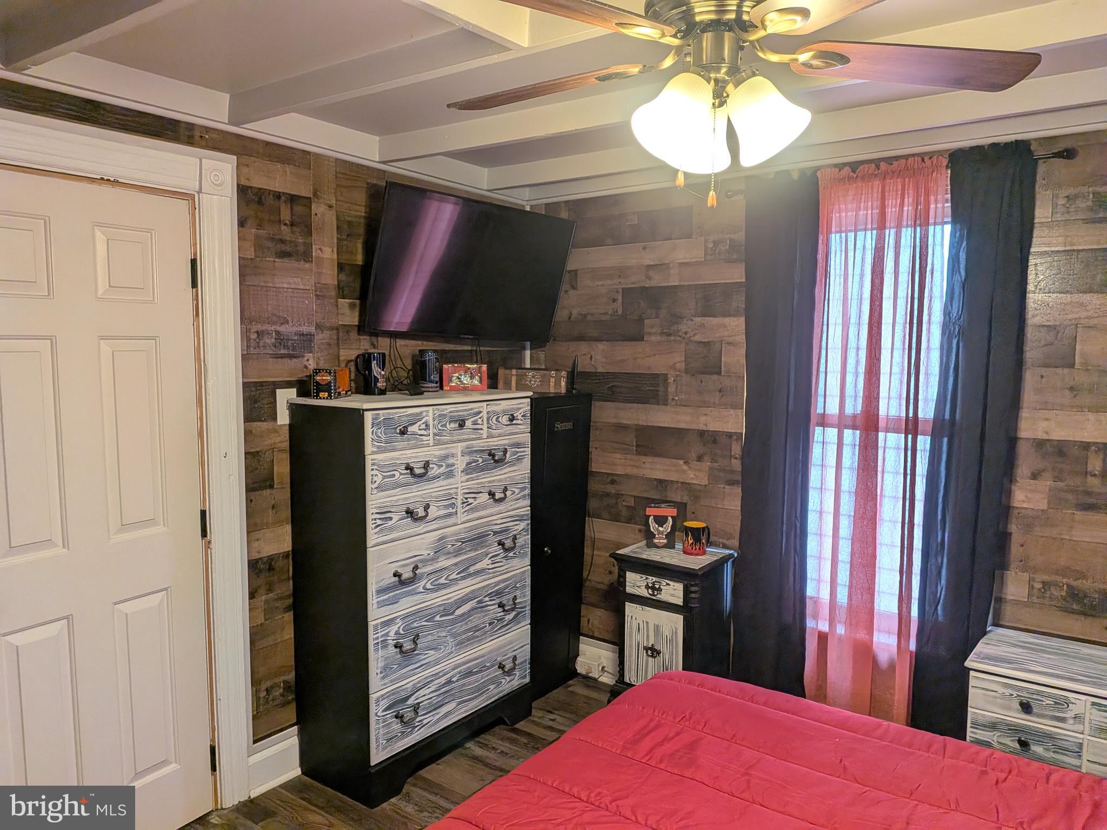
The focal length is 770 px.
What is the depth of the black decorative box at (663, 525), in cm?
322.3
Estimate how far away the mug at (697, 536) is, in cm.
311.7
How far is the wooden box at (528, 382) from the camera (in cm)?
344.8
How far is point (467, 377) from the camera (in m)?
3.140
